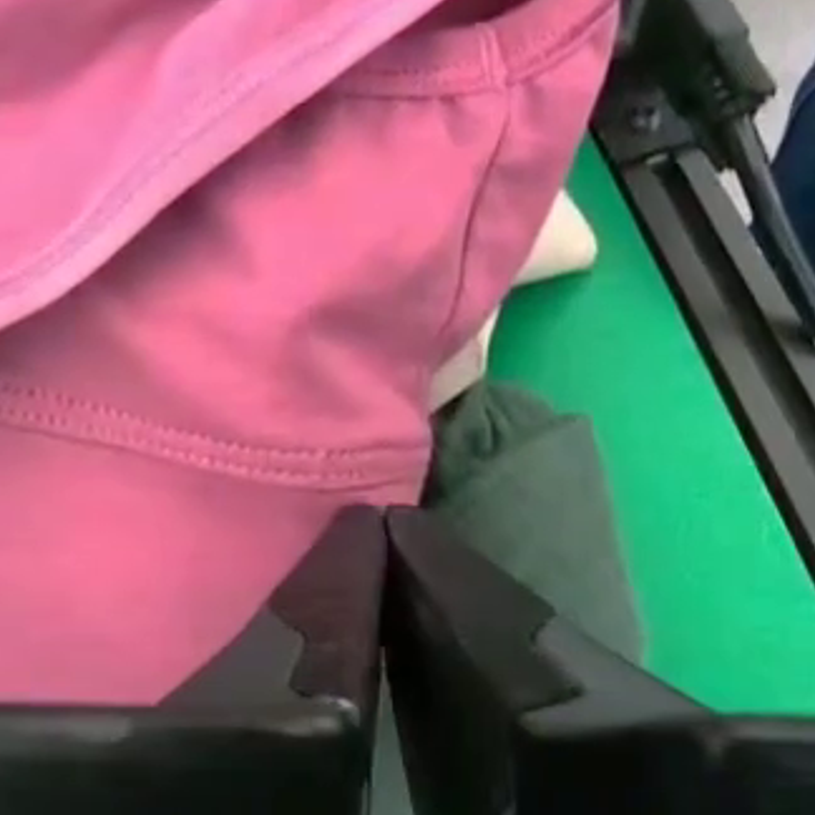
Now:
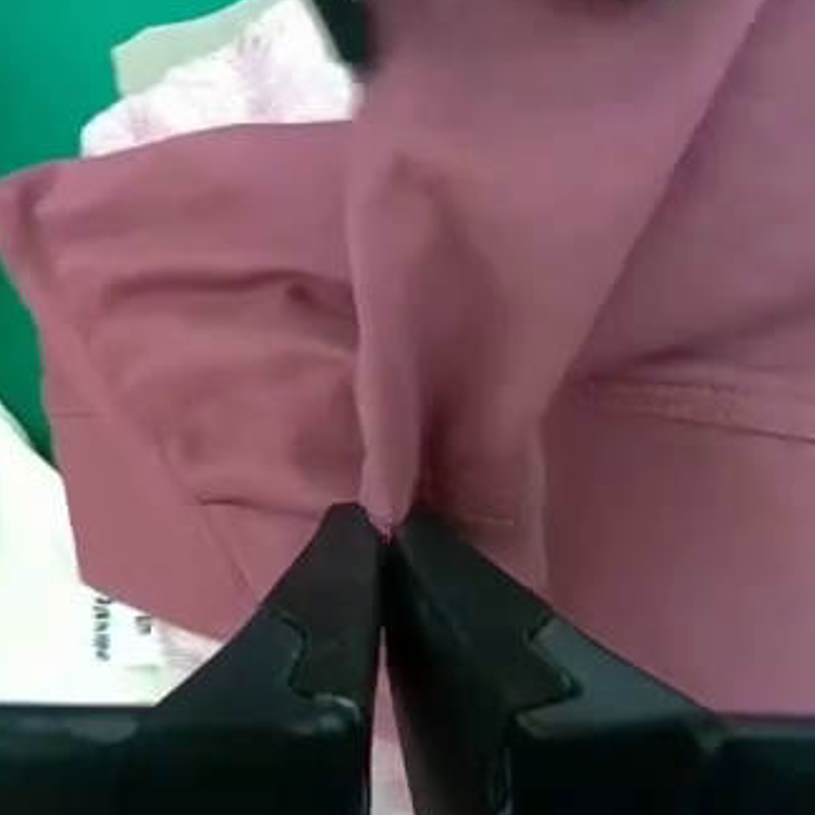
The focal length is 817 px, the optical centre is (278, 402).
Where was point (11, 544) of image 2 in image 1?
out of view
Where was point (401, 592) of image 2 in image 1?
on the gripper
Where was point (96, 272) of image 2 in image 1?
out of view
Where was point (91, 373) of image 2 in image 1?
out of view
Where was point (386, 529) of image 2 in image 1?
on the gripper
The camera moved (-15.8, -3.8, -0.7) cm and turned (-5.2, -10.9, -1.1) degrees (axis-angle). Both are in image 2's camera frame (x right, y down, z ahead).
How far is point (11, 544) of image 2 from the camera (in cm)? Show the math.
Match in image 1: out of view, so can't triangulate
Estimated depth ≈ 29.8 cm
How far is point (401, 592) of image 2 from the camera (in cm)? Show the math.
Match in image 1: it moves with the camera, so can't triangulate
Estimated depth ≈ 8.7 cm
